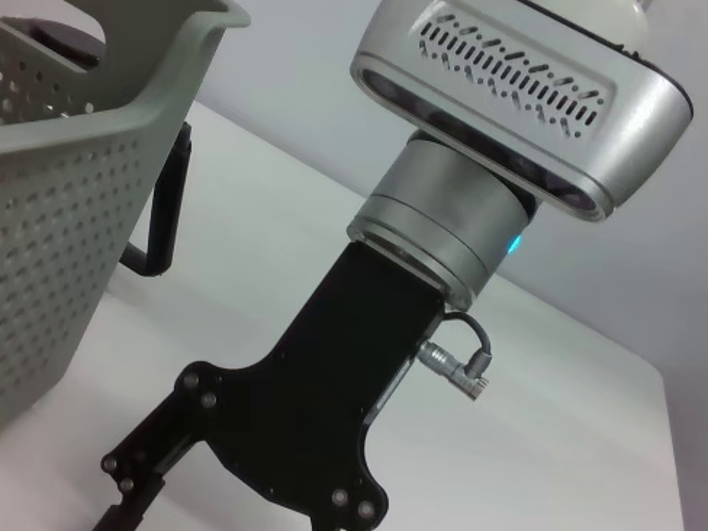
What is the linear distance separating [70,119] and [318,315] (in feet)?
0.357

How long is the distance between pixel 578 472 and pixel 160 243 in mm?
314

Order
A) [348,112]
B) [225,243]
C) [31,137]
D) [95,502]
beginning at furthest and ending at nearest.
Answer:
[348,112], [225,243], [95,502], [31,137]

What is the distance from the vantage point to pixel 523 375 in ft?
2.317

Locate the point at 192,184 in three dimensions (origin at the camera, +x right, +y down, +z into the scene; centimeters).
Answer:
(-13.4, -6.7, 72.6)

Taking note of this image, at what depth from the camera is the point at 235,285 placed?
595 mm

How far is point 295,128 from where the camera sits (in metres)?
0.961

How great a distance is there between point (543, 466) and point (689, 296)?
14.86 inches

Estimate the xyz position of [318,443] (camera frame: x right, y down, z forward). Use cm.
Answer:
(-1.2, 6.2, 30.7)

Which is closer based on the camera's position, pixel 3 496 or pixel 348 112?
pixel 3 496

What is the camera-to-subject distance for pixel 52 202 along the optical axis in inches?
11.20

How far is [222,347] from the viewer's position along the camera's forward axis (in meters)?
0.513

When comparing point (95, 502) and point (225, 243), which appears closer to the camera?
point (95, 502)

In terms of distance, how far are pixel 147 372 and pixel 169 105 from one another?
7.13 inches

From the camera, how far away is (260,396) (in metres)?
0.313

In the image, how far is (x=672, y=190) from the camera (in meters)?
0.861

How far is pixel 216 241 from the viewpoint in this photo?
64.4cm

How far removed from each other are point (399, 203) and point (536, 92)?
63mm

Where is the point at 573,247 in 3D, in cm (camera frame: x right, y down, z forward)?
(22.2, -1.8, 90.2)

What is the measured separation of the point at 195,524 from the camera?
14.70 inches

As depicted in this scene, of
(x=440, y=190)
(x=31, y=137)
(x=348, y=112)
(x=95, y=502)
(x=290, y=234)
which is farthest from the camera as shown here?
(x=348, y=112)

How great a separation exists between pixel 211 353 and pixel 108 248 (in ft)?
0.494

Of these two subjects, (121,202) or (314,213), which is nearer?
(121,202)
